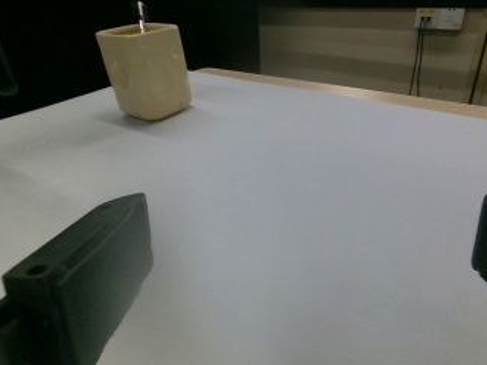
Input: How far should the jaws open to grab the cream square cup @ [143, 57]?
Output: Just about 9.7cm.
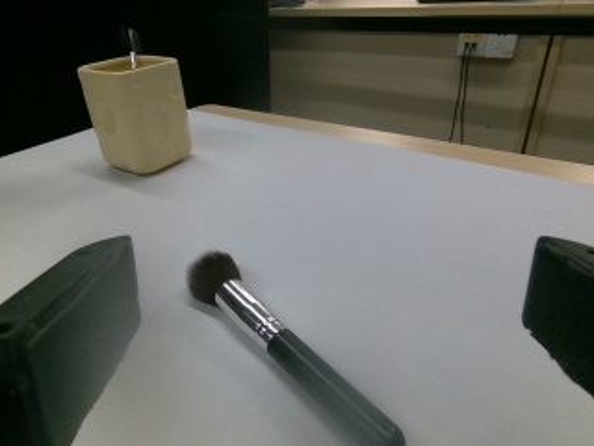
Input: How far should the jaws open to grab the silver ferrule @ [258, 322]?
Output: Just about 1.8cm.
